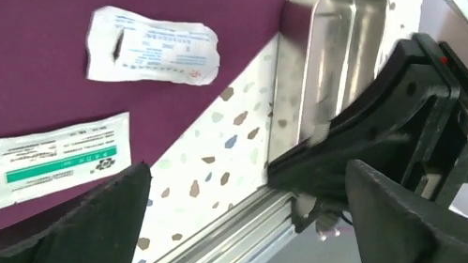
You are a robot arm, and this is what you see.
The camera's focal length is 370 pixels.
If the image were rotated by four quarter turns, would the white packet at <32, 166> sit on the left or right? Left
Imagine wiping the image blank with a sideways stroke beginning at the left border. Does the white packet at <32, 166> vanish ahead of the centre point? Yes
